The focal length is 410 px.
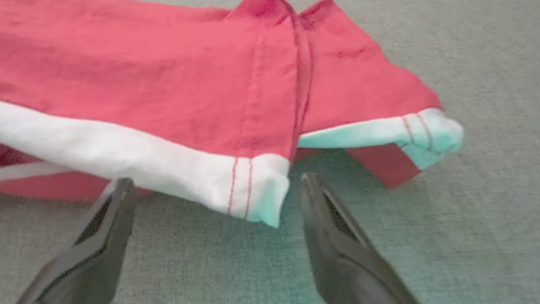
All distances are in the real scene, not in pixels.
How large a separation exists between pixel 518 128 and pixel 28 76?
0.22 m

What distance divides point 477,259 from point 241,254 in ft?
0.27

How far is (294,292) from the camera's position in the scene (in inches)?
5.53

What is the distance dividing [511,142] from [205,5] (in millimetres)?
221

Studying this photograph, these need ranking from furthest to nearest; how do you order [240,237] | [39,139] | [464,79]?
[464,79], [240,237], [39,139]

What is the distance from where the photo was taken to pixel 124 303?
13.2 centimetres

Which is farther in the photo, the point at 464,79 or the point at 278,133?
the point at 464,79

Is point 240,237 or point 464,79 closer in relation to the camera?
point 240,237

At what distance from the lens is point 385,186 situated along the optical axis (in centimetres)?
17.2

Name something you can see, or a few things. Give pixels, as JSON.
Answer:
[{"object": "garment", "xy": [96, 67]}]

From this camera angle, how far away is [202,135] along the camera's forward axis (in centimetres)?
14.7

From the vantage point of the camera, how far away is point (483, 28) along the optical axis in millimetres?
280

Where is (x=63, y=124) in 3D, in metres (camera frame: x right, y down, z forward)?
(-0.072, -0.010, 0.134)

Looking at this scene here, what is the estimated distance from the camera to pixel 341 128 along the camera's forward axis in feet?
0.50

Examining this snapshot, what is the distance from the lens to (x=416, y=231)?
0.522 feet

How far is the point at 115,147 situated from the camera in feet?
0.43

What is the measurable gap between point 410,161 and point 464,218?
0.03 meters

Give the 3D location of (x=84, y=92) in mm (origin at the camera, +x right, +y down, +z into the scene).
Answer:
(-73, -24, 153)
